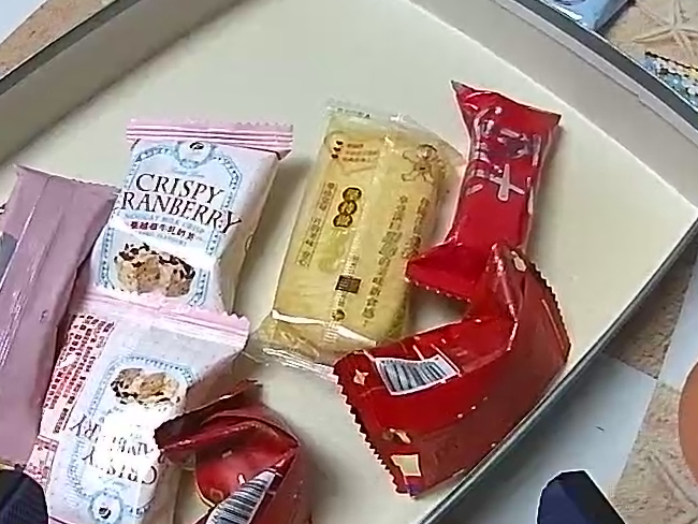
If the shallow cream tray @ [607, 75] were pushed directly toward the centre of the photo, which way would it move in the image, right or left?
left

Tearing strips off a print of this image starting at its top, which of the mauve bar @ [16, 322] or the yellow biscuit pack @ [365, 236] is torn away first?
the yellow biscuit pack

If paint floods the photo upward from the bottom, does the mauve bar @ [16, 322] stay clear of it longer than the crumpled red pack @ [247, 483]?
yes

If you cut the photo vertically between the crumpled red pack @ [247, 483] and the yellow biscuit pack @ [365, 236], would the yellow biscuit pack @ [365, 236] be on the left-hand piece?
no

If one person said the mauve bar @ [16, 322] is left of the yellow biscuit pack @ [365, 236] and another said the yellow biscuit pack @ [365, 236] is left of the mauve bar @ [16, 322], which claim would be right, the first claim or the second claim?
the first claim

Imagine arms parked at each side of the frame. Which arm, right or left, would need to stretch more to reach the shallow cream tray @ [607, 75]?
left

